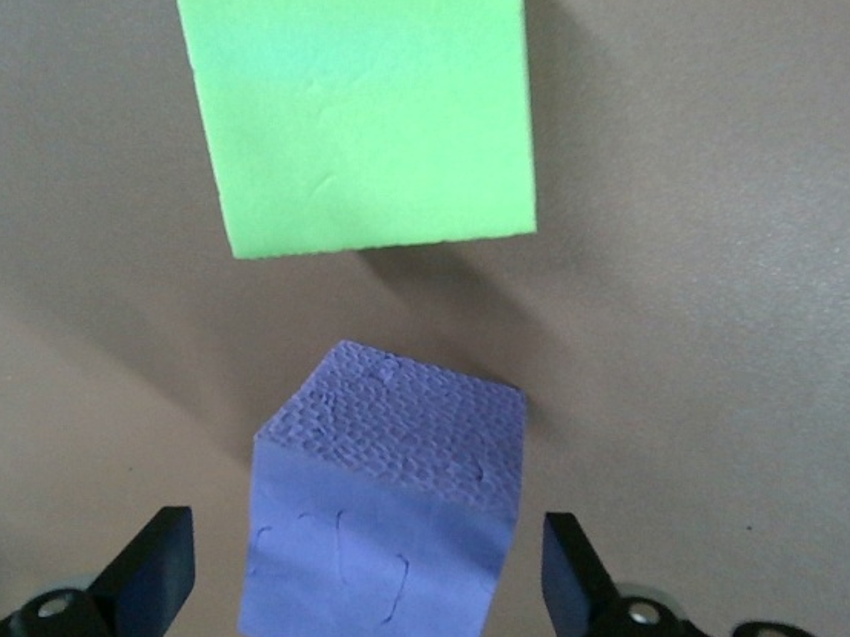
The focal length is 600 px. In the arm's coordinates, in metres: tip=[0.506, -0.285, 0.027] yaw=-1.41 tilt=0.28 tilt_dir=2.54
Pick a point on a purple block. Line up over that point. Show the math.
Purple block: at (388, 533)
Going straight down, the gripper lands at: (369, 541)
Offset right in the picture ≈ 0.012 m
Offset up in the picture ≈ 0.022 m
Picture right, in the arm's axes = (cos(yaw), sin(yaw)) = (cos(-1.41), sin(-1.41)) = (0.160, -0.987)
Picture up, in the arm's axes = (-sin(yaw), cos(yaw)) = (0.987, 0.160)
Move = offset right × picture right + offset up × picture up = 0.012 × (0.160, -0.987) + 0.022 × (0.987, 0.160) = (0.024, -0.008) m
Target = tip + move = (0.506, -0.285) + (0.024, -0.008) = (0.530, -0.293) m
Distance to move = √(0.024² + (-0.008)²) = 0.025 m
Lined up to begin with (within 0.02 m)? 0.025 ≥ 0.02, so no
